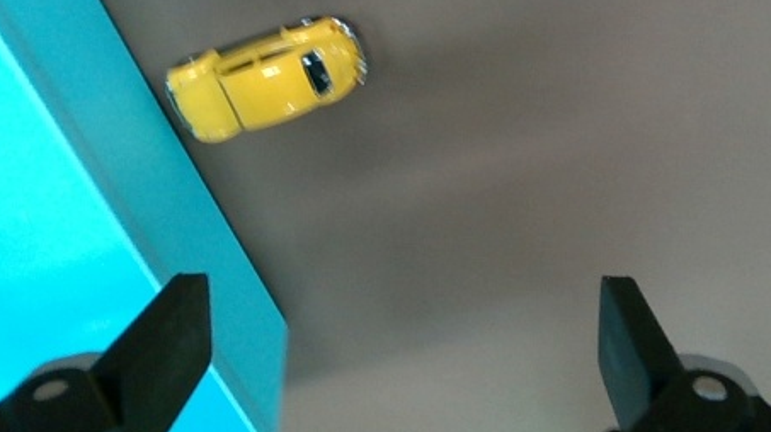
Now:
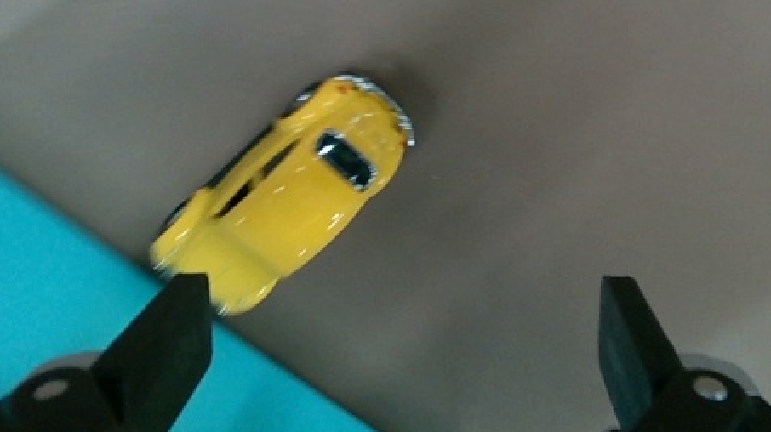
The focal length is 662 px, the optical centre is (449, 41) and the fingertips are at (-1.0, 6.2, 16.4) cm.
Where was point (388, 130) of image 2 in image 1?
[350, 67]
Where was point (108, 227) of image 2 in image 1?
[142, 51]
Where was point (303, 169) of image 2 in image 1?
[288, 68]
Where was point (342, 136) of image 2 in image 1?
[321, 59]
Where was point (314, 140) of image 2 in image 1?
[302, 53]
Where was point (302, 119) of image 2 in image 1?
[299, 36]
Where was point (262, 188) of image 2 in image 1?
[257, 69]
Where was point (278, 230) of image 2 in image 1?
[254, 100]
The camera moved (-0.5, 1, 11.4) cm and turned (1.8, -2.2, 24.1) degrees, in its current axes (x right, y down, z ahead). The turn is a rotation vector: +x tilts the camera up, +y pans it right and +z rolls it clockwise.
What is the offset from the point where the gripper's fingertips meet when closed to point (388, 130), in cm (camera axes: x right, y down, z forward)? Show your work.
Same point in image 1: (350, 67)
Lens distortion: small, but the shift is too small to rely on once the turn is undone
Estimated depth ≈ 24.9 cm
Right of the camera = (x − centre x) × depth ÷ focal length = (388 − 449) × 24.9 ÷ 662 = -2.3 cm
Down from the camera = (y − centre y) × depth ÷ focal length = (130 − 41) × 24.9 ÷ 662 = 3.3 cm
Offset = (right, down, depth) − fingertips = (-2.3, 3.3, 24.9) − (-1.0, 6.2, 16.4) = (-1.3, -2.9, 8.5) cm
Is that point where the fingertips would close? no
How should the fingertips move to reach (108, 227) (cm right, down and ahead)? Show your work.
Same point in image 1: (142, 51)
Lens distortion: small
Corrected for the turn = (142, 51) rotated by (-1.8, 2.2, -24.1) degrees = (205, 189)
Shift in x = 205 − 108 = 97 px
Pixels from centre = 205 − 449 = -244 px
Depth = (focal length × move right − pixels from centre × move ahead) ÷ shift = (662 × (-0.5) − (-244) × 11.4) ÷ 97 = (-331 − (-2781.6)) ÷ 97 = 2450.6 ÷ 97 = 25.3 cm
Right of the camera ≈ -13.2 cm
Down from the camera ≈ 7.2 cm
Offset = (right, down, depth) − fingertips = (-13.2, 7.2, 25.3) − (-1.0, 6.2, 16.4) = (-12.2, 1.0, 8.9) cm
Is that point where the fingertips would close? no
